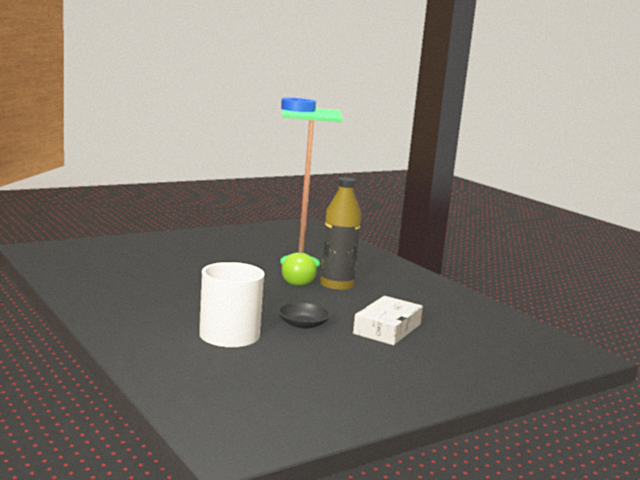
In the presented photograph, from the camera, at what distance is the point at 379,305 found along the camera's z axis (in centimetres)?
129.6

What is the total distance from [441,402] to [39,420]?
6.377 ft

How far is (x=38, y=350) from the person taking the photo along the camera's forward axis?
3.134 meters

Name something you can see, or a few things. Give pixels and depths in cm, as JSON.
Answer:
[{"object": "bowl", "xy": [304, 314], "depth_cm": 130.6}, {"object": "mug", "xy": [231, 304], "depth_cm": 115.4}]

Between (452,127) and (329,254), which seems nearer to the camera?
(329,254)

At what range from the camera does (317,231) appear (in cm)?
182.3

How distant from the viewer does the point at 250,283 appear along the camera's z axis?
1.157 m

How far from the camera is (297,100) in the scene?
151.1 centimetres

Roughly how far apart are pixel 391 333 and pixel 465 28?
3.189 meters

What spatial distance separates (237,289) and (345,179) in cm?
36.8

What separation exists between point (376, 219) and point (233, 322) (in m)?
4.473

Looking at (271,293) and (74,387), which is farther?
(74,387)

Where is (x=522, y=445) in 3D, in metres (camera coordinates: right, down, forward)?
(0.690, 0.700, 2.736)

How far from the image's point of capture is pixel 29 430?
2.566 metres

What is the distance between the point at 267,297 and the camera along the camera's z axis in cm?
138.3

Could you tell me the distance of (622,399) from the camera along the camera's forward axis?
3148 mm

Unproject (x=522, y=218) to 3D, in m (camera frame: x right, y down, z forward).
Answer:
(1.512, -0.161, 5.999)
